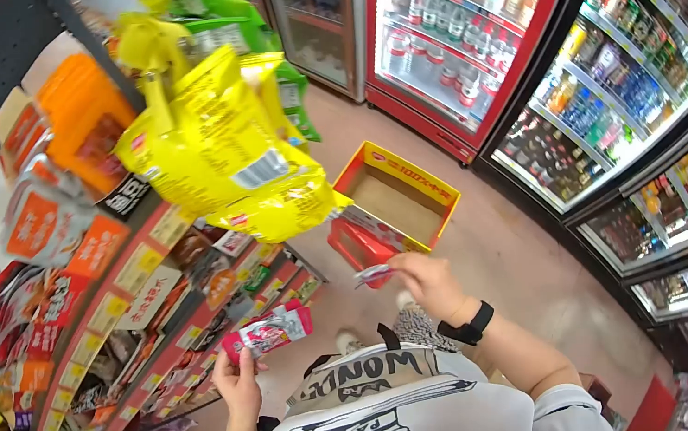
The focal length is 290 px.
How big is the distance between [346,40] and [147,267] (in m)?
1.307

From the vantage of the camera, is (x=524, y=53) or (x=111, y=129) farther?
(x=524, y=53)

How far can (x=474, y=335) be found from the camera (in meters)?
0.340

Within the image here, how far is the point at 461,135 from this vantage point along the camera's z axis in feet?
4.190

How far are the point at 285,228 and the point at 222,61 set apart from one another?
0.576ft

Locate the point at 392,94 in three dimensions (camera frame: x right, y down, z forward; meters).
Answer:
(0.263, -0.644, 1.421)

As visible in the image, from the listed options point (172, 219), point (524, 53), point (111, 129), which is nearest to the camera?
point (111, 129)

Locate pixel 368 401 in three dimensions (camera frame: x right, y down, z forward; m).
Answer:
(0.026, 0.190, 0.245)

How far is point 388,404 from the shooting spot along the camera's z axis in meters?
0.228

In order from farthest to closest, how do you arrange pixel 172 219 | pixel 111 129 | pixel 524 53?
1. pixel 524 53
2. pixel 172 219
3. pixel 111 129

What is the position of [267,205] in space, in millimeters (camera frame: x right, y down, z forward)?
(-70, -9, 253)

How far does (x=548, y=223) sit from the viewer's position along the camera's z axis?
1259 mm

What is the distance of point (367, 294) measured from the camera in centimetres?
135.2

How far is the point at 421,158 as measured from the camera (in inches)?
62.47

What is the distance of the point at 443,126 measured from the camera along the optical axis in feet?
4.336

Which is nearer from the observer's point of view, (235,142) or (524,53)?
(235,142)

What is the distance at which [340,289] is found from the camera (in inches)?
51.59

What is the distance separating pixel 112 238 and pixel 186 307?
276mm

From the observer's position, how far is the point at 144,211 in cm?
22.0

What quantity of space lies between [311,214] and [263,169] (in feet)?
0.309

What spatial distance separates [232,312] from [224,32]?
595 mm

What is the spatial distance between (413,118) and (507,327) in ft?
4.196
